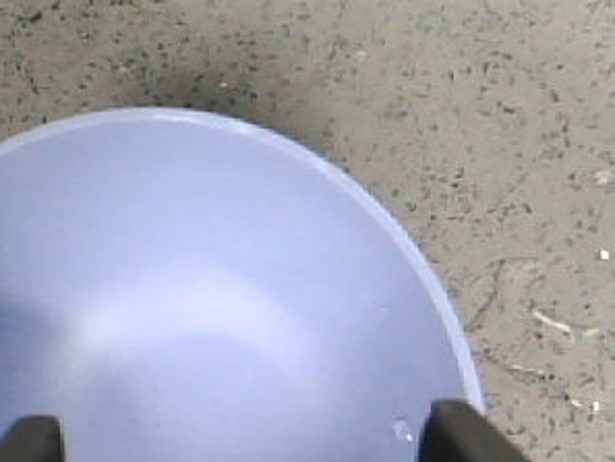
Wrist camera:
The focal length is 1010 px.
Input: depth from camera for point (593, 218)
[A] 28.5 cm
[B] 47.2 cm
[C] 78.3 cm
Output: [A]
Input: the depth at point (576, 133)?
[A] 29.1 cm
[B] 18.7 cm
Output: [A]
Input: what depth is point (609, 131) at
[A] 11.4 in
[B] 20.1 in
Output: [A]
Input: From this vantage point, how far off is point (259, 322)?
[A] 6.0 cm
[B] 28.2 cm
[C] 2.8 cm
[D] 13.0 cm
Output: [B]
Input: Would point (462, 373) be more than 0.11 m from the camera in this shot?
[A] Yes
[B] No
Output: [A]
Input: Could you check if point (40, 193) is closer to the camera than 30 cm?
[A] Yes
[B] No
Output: [A]
